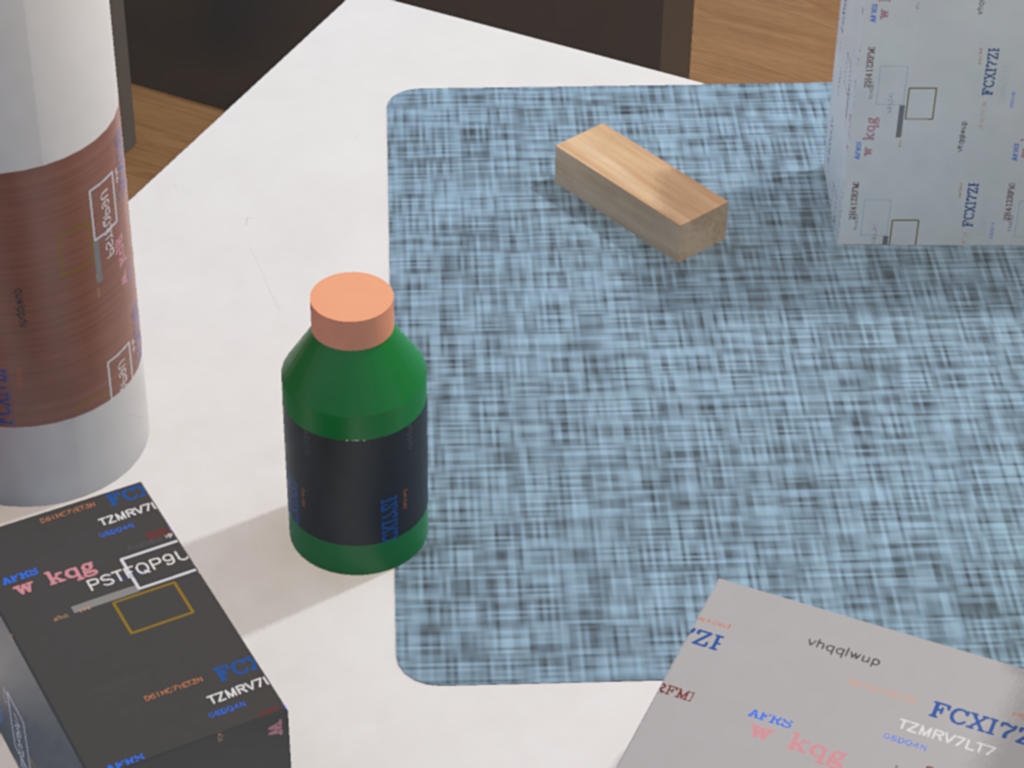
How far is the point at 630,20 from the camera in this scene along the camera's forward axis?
7.475ft

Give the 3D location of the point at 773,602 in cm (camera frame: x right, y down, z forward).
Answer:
(8.9, 7.5, 88.4)

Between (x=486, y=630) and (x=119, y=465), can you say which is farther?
(x=119, y=465)

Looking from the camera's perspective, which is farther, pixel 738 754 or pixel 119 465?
pixel 119 465

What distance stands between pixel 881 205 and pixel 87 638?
0.452 metres

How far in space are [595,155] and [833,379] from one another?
167mm

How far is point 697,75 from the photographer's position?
2628 mm

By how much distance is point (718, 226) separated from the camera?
1142 millimetres

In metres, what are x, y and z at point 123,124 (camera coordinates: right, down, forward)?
(-0.372, -0.248, 2.477)

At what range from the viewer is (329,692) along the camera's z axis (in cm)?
92.8

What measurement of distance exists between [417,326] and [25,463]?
0.189m

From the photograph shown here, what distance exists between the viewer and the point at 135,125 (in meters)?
2.542

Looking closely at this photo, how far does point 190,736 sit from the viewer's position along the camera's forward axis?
2.628 ft

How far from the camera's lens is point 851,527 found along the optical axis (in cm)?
100.0

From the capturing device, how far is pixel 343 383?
926mm

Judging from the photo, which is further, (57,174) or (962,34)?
(962,34)

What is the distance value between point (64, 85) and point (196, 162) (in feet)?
0.960
